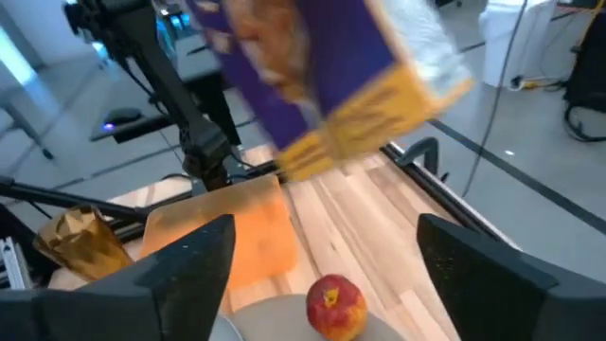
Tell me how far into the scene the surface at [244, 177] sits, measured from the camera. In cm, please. 66 centimeters
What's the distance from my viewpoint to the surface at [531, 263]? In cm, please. 7 centimeters
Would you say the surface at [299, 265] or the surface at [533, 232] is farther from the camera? The surface at [533, 232]
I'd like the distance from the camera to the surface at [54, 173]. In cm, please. 261 centimeters
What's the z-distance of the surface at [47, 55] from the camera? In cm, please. 455 centimeters
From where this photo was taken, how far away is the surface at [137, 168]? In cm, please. 243 centimeters
